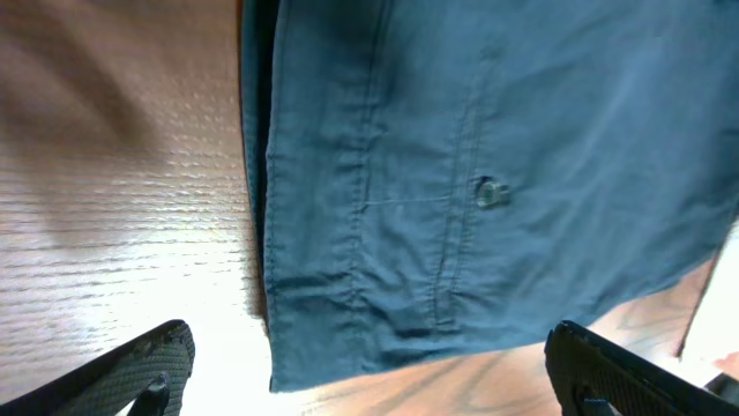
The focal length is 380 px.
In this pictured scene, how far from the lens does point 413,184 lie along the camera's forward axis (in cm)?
17.8

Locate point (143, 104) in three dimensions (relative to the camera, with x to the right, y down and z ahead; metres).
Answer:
(-0.076, -0.035, 0.124)

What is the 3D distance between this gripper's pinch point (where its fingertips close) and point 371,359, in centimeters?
10.0

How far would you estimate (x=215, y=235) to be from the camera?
150mm

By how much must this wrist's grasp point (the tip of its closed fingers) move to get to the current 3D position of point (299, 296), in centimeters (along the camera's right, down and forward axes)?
(-2.9, 0.3, 6.2)

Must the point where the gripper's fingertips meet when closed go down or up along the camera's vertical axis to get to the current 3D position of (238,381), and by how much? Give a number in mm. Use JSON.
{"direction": "down", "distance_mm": 47}

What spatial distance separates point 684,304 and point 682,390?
0.604 meters

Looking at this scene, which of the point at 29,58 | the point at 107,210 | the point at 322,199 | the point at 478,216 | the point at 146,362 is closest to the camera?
the point at 146,362

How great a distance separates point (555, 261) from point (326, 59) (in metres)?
0.217

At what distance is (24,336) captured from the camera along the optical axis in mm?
125

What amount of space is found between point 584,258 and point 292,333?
242 mm

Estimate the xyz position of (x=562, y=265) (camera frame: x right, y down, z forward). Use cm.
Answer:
(14.1, 4.2, 27.7)

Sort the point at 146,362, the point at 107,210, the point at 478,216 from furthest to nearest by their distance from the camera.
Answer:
the point at 478,216 > the point at 107,210 > the point at 146,362

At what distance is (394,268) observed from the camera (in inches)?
7.28

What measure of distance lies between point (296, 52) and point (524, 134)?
0.135 m

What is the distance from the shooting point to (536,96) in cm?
20.6

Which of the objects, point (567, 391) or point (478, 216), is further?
point (478, 216)

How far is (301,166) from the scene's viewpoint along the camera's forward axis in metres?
0.148

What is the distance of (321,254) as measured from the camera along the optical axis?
16.1 cm

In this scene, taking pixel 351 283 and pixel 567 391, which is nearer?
pixel 567 391

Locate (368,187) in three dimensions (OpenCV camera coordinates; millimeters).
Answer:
(-2, -10, 168)

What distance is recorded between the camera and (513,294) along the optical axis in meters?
0.247

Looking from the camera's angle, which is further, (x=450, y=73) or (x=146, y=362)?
(x=450, y=73)

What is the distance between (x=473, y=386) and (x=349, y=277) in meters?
0.180

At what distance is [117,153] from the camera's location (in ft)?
0.407

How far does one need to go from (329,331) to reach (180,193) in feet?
0.281

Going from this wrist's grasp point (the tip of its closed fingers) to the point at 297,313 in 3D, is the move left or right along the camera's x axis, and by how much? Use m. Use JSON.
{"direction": "left", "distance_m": 0.030}
